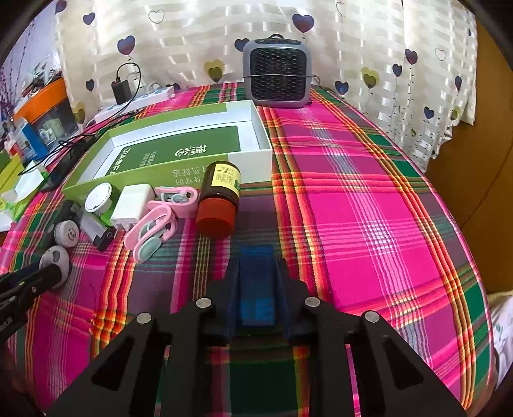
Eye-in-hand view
If a lamp at the camera lit two equally pale objects, which would get less light, the grey mini heater or the red cap at <216, 213>? Answer: the grey mini heater
After turning the picture upside down, would the red cap at <216, 213> end up nearer the bottom edge than the grey mini heater? Answer: no
Taking the top-left corner as the origin, which would have the maximum y pixel coordinate, the red cap at <216, 213> or the grey mini heater? Answer: the red cap
Suppose scene points in front of the lens get negative z values. Which object's z is the minimum of the two, the grey mini heater or the red cap at <216, 213>? Answer: the grey mini heater
